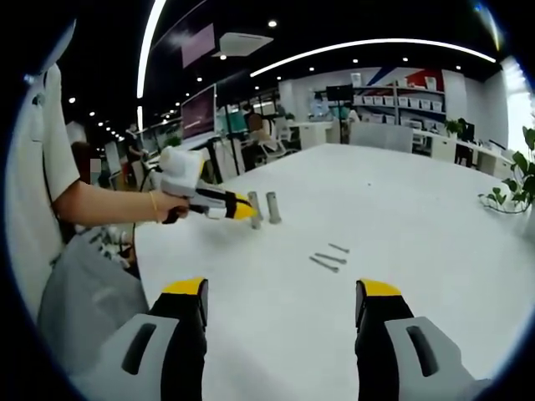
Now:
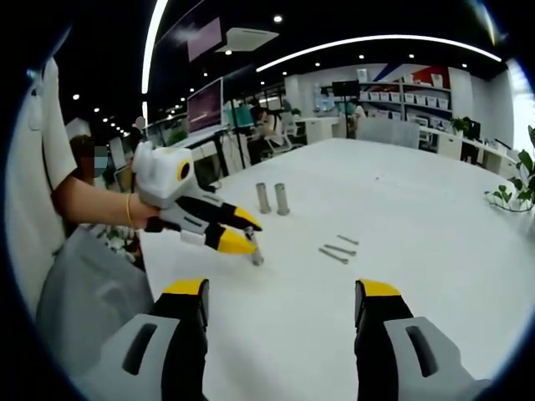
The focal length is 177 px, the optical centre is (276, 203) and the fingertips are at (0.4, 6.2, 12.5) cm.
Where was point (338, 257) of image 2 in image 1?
[328, 266]
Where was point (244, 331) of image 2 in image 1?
[239, 336]
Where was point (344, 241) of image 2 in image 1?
[335, 250]
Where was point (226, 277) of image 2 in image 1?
[221, 284]
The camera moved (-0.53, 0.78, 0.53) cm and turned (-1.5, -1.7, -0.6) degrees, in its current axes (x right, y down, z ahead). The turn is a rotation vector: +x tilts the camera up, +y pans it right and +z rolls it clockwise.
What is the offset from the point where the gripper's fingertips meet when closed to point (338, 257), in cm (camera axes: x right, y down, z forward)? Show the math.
Match in image 1: (328, 266)
Lens distortion: small
With the camera's turn undone = (328, 266) rotated by (1.5, 1.7, 0.6) degrees = (333, 262)
Parallax in x = 333 - 338 = -5 px, too small to triangulate
Depth ≈ 24.0 cm
Right of the camera ≈ 9.0 cm
Down from the camera ≈ 7.9 cm
From the fingertips = (right, down, depth) - fingertips = (9.0, 7.9, 24.0) - (0.4, 6.2, 12.5) = (8.6, 1.7, 11.5) cm
If I closed now, would that point be between the fingertips? no
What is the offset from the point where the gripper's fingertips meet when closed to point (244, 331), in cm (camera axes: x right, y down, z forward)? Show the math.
Match in image 1: (239, 336)
Lens distortion: too large to triangulate
Depth ≈ 16.1 cm
Right of the camera ≈ -3.6 cm
Down from the camera ≈ 14.5 cm
From the fingertips = (right, down, depth) - fingertips = (-3.6, 14.5, 16.1) - (0.4, 6.2, 12.5) = (-4.0, 8.3, 3.6) cm
If I closed now, would that point be between the fingertips? no
